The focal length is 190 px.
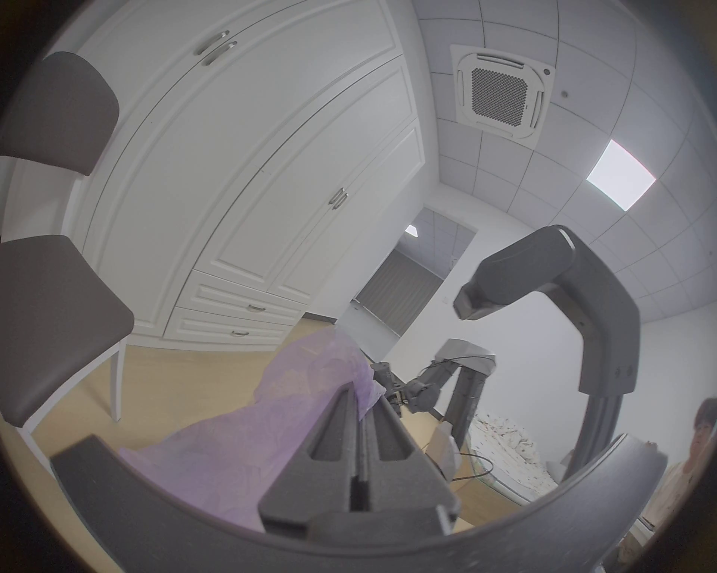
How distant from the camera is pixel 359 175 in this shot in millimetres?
913

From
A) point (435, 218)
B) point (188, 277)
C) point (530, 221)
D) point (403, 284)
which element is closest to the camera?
point (188, 277)

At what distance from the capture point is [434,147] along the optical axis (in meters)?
2.086

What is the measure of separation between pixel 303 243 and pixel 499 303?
37.00 inches

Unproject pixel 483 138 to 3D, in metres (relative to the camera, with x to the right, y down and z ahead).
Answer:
(1.375, -1.630, 1.548)

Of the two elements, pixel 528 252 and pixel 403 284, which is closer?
pixel 528 252

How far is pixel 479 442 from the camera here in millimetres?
1143

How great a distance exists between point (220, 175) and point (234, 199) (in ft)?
0.327

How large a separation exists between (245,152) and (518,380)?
3061 millimetres

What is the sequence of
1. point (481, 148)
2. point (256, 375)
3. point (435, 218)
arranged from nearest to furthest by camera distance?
point (256, 375) < point (481, 148) < point (435, 218)

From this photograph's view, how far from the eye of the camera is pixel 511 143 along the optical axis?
4.407 feet

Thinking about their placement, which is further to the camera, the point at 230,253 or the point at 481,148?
the point at 481,148

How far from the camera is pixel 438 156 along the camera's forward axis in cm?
228.6

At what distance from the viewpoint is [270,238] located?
780 millimetres

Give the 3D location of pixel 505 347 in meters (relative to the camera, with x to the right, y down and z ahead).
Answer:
(1.797, 0.736, 1.958)

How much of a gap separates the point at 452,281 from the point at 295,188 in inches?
90.69

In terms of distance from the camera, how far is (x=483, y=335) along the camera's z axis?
6.929ft

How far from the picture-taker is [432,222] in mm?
4132

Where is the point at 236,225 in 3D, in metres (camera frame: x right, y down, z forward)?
(-0.449, -0.231, 0.631)

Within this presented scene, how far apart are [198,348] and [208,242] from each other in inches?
22.74

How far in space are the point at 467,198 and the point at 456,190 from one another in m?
0.232

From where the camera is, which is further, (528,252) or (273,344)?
(273,344)

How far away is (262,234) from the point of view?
738 millimetres
